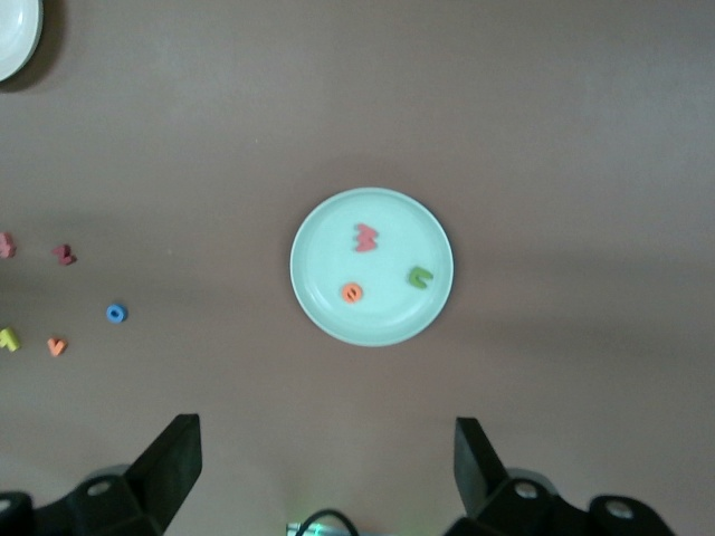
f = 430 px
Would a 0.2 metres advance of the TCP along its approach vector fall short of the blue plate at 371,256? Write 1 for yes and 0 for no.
1
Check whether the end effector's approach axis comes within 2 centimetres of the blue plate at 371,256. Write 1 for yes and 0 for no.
0
